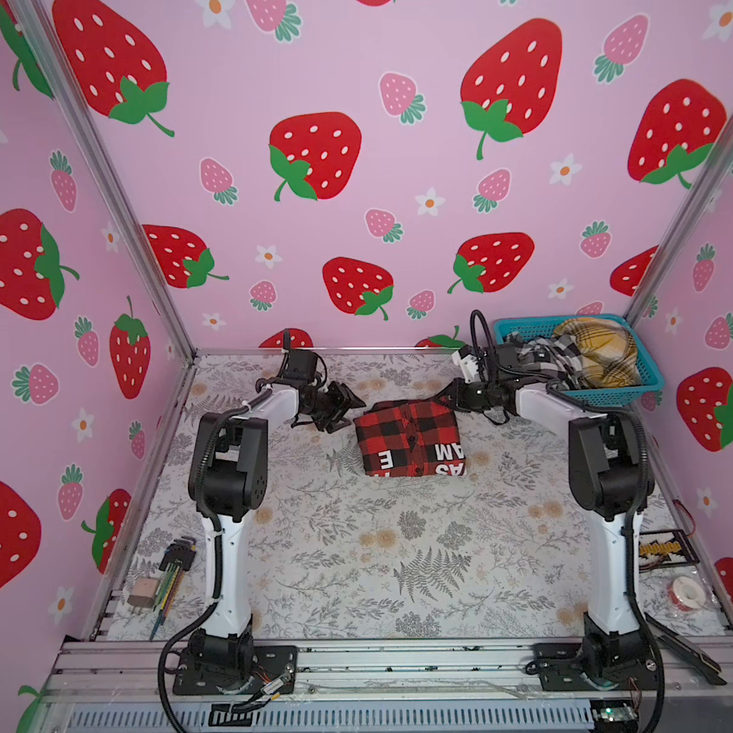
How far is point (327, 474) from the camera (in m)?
1.000
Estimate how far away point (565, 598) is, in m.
0.831
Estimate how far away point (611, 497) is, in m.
0.595
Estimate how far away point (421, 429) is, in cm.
98.9
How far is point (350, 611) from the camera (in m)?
0.820
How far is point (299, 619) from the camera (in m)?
0.811
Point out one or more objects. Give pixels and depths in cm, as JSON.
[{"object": "white black plaid shirt", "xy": [557, 356], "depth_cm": 109.9}, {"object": "black flat bracket", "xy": [689, 653], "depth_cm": 75.8}, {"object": "clear tape roll", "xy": [685, 592], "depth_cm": 82.6}, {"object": "teal plastic basket", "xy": [622, 396], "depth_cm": 106.4}, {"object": "yellow plaid shirt", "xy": [609, 352], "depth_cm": 108.6}, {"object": "aluminium base rail", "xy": [336, 673], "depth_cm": 76.6}]
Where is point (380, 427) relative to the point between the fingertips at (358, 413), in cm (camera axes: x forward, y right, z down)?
-5.8, 5.1, 2.9
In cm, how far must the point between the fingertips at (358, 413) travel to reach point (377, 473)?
17.2
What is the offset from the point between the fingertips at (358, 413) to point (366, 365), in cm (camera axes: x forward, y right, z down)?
15.9, 1.6, -12.4
